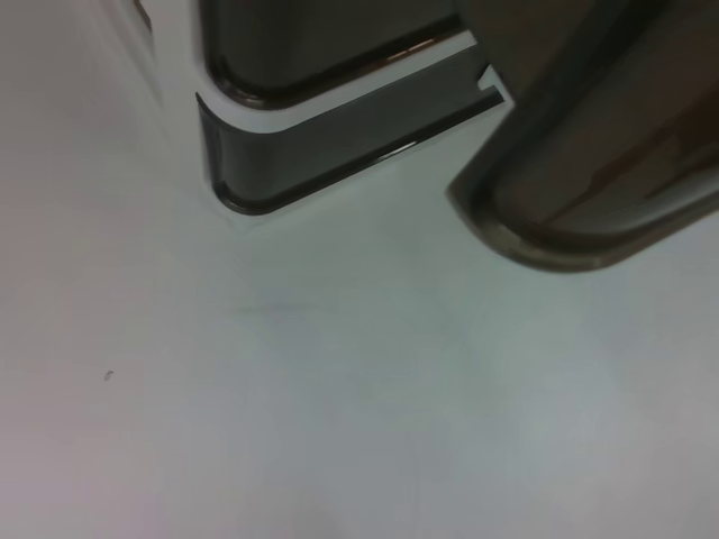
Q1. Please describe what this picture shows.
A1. Glossy dark brown and grey pieces, some with white edging, appear at the top of the view against a plain pale grey surface.

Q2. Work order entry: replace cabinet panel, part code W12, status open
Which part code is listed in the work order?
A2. The part code listed is W12.

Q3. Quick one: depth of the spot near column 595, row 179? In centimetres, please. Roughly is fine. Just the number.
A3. 8

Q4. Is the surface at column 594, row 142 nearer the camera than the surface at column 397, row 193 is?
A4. Yes.

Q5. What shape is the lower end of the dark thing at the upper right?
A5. Its lower end is rounded, with curved corners.

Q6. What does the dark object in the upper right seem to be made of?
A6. Shiny plastic, it seems

